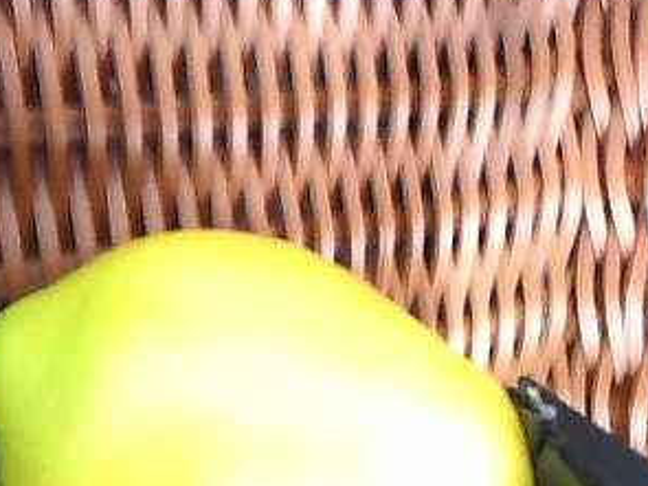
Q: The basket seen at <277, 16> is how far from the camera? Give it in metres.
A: 0.151 metres
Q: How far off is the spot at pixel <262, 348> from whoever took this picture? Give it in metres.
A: 0.108 metres
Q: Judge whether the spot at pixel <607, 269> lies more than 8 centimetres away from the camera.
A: Yes
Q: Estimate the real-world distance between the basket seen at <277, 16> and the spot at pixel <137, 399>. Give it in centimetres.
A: 7.1 centimetres
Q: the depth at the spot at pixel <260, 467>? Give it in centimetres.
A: 10.4 centimetres
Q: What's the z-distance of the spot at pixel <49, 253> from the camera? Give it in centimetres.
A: 14.7 centimetres
